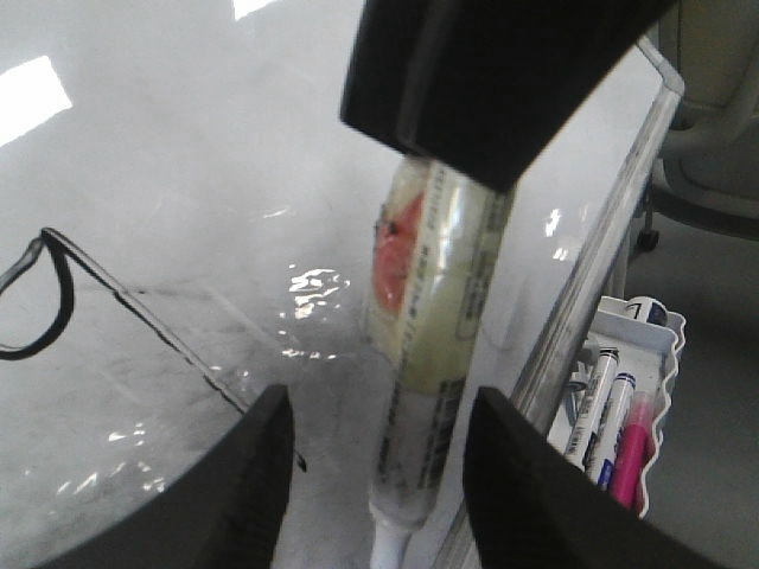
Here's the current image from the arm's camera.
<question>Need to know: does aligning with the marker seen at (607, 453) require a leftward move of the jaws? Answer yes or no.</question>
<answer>No</answer>
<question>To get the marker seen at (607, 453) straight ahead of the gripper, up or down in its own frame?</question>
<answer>It's down.</answer>
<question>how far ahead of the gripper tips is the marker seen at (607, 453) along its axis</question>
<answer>That'd be 23.1 cm.</answer>
